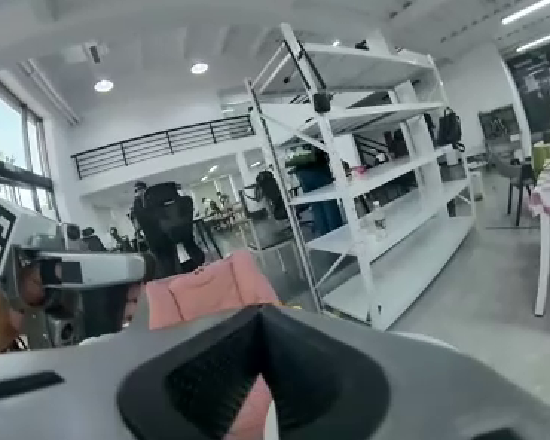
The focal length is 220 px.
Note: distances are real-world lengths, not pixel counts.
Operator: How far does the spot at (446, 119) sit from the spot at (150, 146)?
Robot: Roughly 734.6 centimeters in a straight line.
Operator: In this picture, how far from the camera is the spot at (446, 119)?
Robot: Close to 188.1 centimeters.
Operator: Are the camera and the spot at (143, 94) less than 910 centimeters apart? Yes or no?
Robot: Yes
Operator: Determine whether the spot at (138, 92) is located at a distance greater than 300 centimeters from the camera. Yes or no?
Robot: Yes
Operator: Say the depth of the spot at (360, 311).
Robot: Approximately 141.1 centimeters.
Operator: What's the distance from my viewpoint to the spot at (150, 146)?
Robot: Its depth is about 626.7 centimeters.
